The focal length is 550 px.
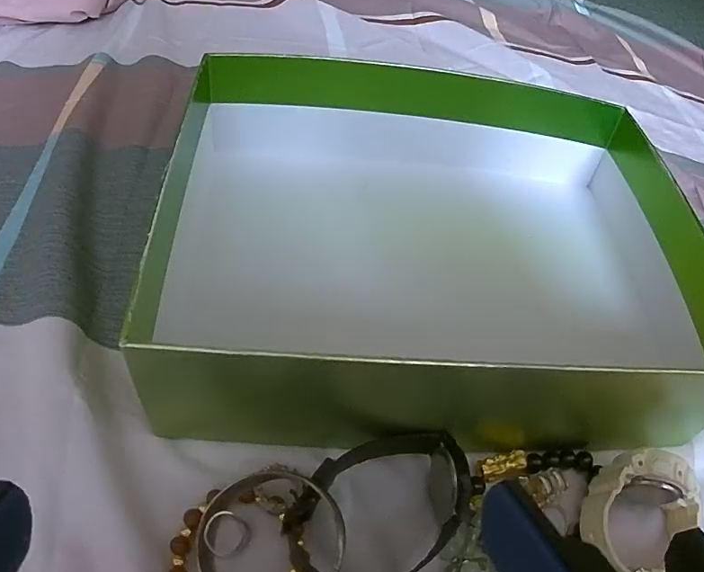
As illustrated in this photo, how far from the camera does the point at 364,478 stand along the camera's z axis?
8.57 inches

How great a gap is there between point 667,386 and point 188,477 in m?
0.20

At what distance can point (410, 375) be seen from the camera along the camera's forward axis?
184 millimetres

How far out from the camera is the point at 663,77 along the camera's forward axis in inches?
21.71

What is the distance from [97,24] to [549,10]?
522 millimetres

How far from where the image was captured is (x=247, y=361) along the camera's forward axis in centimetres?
17.4

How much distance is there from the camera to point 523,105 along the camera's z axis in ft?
1.06

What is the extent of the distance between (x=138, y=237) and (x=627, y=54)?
0.59 meters

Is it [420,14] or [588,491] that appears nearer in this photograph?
[588,491]

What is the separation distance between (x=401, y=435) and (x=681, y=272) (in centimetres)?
18.3

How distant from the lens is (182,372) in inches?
6.99

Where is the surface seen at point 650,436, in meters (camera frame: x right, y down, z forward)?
(0.148, 0.068, 0.234)

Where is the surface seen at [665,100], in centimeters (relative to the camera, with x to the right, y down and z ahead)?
(34.8, -20.3, 50.9)

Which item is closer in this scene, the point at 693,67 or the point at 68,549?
the point at 68,549

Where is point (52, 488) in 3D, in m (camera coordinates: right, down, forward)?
(-0.119, 0.081, 0.188)

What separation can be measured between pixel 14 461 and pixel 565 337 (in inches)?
10.70

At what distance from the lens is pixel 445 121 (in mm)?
349

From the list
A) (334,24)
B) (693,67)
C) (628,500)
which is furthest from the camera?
(693,67)

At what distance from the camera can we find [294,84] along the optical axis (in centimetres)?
31.1

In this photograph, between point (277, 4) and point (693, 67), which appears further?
point (693, 67)

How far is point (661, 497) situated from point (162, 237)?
0.833 feet

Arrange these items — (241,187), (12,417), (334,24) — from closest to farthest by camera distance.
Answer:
(12,417) < (241,187) < (334,24)

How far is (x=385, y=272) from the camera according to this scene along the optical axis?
0.29m
